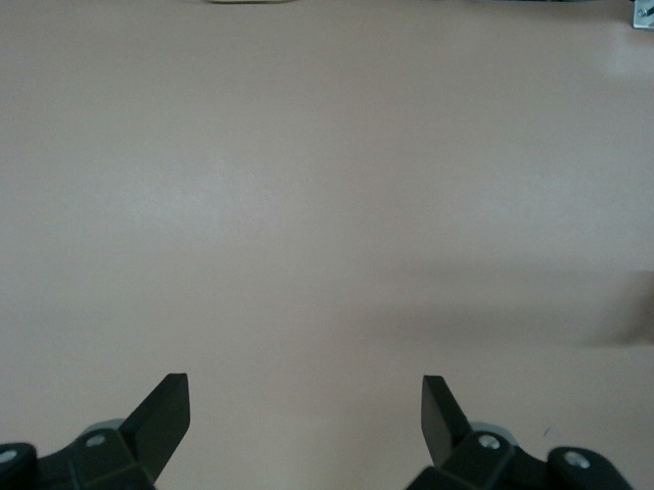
Give me the range from the camera to the spot at x=566, y=224. Use centimeters. Leave out the unit. Answer: 62.3
Depth to the spot at x=567, y=388, please. Use centimeters. Leave out the unit. Answer: 63.9
For this photo, is the spot at x=402, y=356 or the spot at x=89, y=457 closer to the camera? Answer: spot at x=89, y=457
how far the spot at x=39, y=321 from the spot at x=347, y=41
Use centimeters. Leave out the unit. Answer: 65.9
how far between the spot at x=402, y=356 and the spot at x=20, y=246
Use centimeters. Leave out the unit. Answer: 63.1
The spot at x=39, y=321 — depth (centimeters)? Leave out the unit. Answer: 63.0
